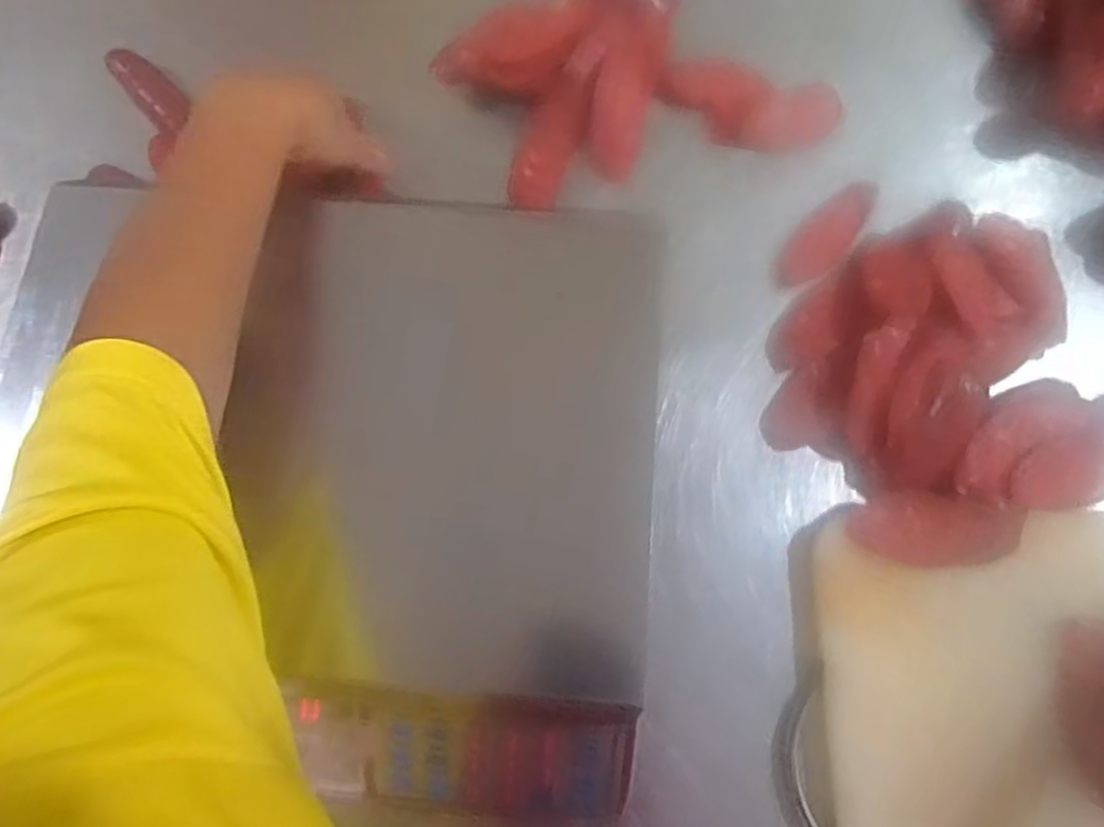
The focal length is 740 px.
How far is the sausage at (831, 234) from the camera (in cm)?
51.1
